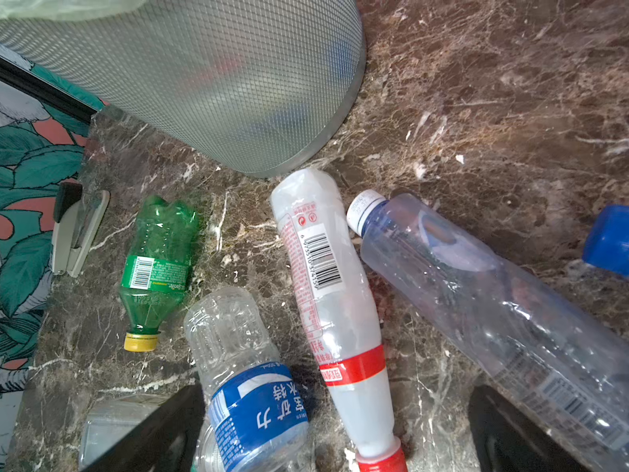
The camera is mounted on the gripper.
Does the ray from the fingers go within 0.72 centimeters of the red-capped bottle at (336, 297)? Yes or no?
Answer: no
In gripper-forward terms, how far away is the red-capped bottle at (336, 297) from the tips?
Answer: I'd say 8 centimeters.
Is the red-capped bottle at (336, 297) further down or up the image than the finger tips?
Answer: In the image, the red-capped bottle at (336, 297) appears further up.
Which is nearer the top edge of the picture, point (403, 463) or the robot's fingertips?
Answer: The robot's fingertips are nearer the top of the picture than point (403, 463).
